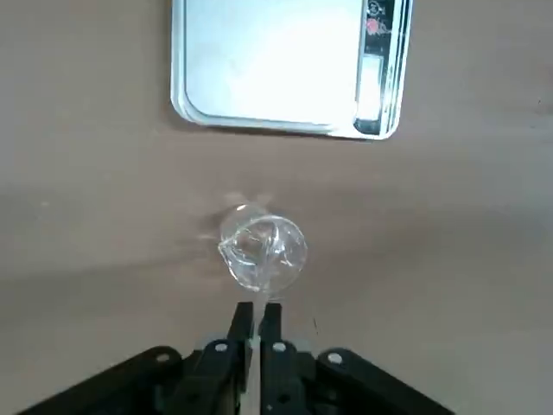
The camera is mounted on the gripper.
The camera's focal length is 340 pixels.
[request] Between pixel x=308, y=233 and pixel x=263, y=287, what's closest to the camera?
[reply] pixel x=263, y=287
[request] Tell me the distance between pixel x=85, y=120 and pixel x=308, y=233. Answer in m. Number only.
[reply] 0.213
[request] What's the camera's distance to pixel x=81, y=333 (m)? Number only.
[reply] 0.287
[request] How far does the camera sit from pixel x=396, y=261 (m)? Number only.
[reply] 0.365
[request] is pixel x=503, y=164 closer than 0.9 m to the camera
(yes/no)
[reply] Yes
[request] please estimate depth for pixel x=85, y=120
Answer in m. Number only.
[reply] 0.259
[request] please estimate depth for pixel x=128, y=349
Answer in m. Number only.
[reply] 0.300
